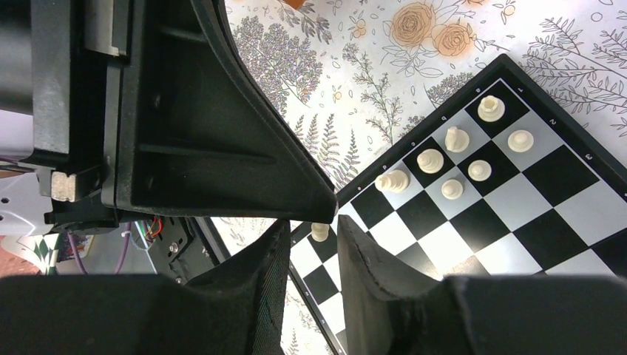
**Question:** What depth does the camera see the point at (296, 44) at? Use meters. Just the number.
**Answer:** 0.355

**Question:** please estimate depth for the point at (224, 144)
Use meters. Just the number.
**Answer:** 0.122

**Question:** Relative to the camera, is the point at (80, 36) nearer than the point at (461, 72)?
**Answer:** Yes.

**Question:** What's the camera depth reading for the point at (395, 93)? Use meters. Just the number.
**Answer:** 0.296

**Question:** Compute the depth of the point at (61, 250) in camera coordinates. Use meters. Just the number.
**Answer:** 0.572

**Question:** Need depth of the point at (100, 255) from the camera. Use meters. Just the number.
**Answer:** 0.590

